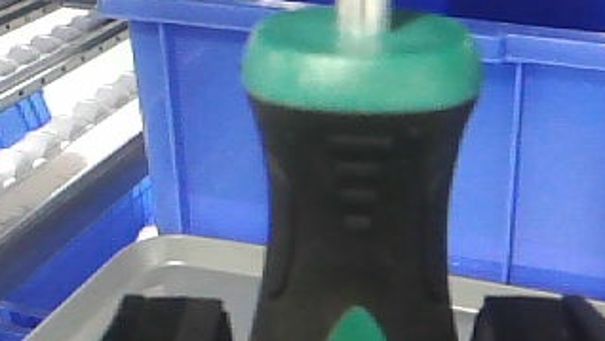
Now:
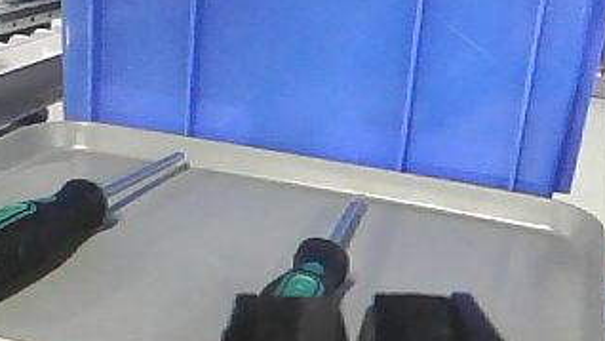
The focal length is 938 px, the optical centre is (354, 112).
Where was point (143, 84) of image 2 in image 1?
[231, 195]
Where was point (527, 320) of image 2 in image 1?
out of view
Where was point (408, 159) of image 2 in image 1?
[513, 266]
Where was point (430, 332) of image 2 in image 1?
on the gripper
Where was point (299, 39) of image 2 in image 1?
hidden
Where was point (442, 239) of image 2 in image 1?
out of view
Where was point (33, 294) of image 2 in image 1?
out of view
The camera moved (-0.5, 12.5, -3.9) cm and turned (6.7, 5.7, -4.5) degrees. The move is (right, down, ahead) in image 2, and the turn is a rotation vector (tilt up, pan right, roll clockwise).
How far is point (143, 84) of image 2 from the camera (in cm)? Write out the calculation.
Same point in image 1: (231, 195)
Lens distortion: small
Without the rotation = (231, 195) rotated by (-6.7, -5.7, 4.5) degrees = (121, 296)
Shift in y = 296 - 84 = 212 px
Pixels from centre = 296 - 112 = 184 px
Depth = (focal length * move down - pixels from centre * move ahead) / shift = (938 * 12.5 - 184 * (-3.9)) / 212 = (11725 - (-717.6)) / 212 = 12442.6 / 212 = 58.7 cm
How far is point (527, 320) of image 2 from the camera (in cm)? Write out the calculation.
Same point in image 1: out of view, so can't triangulate
Depth by eye ≈ 42.6 cm
